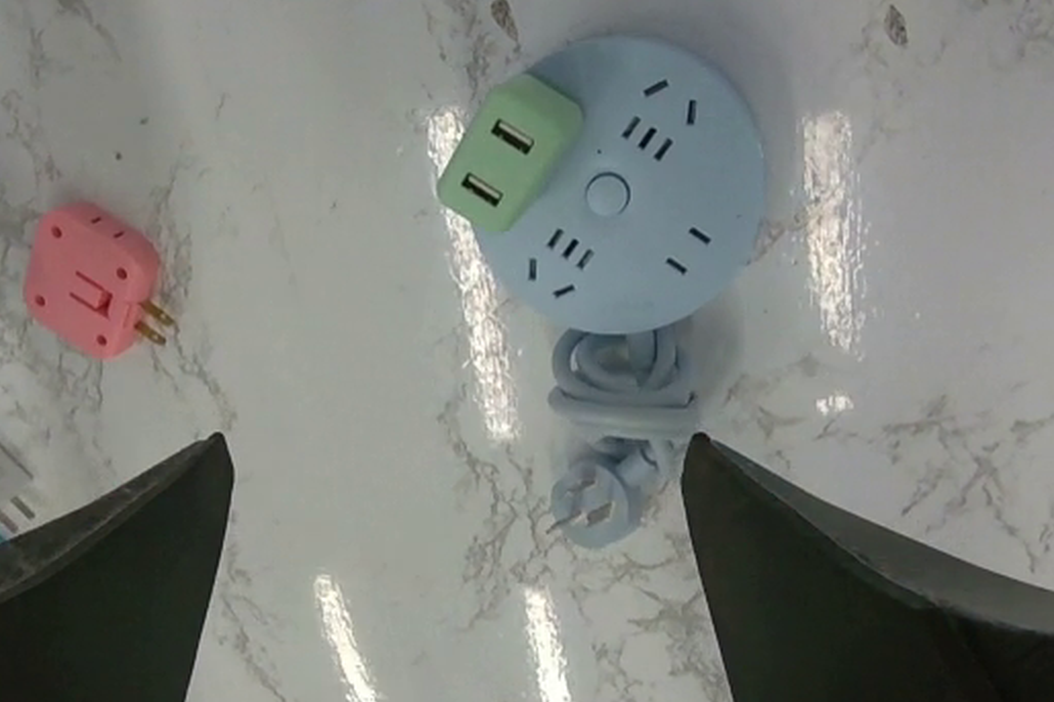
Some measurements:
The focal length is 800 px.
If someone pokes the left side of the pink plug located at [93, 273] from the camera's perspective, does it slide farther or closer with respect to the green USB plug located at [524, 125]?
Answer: closer
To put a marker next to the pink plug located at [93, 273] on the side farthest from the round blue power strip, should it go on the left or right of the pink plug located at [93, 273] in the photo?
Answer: left
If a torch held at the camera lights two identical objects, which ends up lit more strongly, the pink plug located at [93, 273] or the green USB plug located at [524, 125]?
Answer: the green USB plug
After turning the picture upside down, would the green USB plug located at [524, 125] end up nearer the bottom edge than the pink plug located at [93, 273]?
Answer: yes
